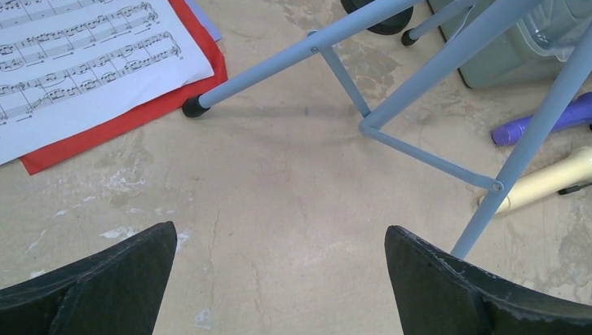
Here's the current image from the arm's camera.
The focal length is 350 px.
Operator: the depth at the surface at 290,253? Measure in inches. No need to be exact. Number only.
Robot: 13
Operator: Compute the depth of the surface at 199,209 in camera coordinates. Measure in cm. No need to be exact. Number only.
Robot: 32
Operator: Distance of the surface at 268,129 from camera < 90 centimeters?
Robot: yes
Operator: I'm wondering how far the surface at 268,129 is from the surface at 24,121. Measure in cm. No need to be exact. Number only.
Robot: 22
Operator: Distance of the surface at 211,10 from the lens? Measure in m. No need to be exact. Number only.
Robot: 0.40
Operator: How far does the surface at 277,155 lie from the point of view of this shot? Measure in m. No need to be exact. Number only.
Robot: 0.37
